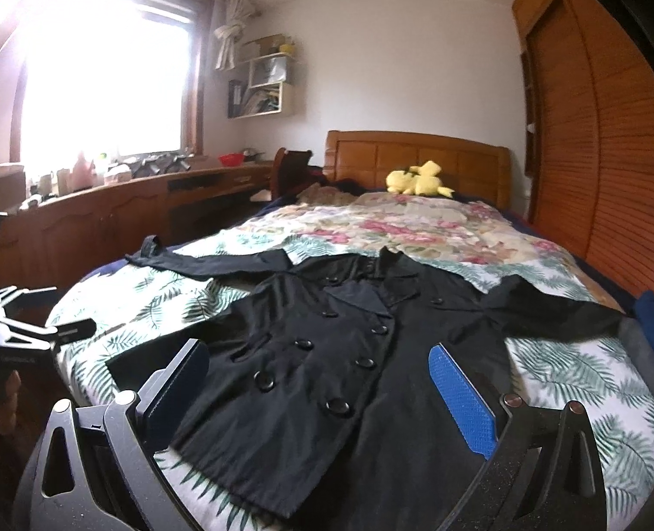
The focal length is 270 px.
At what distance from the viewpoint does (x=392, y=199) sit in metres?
1.650

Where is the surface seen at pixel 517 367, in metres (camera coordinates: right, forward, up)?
(0.301, 0.317, -0.159)

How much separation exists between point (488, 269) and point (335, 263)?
18.06 inches

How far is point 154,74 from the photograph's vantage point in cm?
128.9

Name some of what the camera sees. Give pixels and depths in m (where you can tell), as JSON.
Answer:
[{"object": "headboard", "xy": [413, 161], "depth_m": 1.826}, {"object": "bed", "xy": [585, 390]}]

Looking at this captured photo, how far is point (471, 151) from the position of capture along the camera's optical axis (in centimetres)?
166.7

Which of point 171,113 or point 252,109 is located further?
point 252,109

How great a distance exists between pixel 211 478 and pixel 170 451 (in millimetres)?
54

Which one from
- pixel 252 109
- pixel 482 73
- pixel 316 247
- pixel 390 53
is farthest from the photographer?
pixel 252 109

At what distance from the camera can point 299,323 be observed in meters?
0.428

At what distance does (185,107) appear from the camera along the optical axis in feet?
5.402

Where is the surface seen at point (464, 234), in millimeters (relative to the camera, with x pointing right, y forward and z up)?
(604, 1052, 135)

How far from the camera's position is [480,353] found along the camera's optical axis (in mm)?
347

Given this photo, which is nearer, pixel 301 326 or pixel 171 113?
pixel 301 326

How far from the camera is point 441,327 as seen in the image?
421mm

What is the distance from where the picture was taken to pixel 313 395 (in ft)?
0.878

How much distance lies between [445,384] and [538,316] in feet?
1.533

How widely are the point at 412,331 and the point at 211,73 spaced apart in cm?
242.2
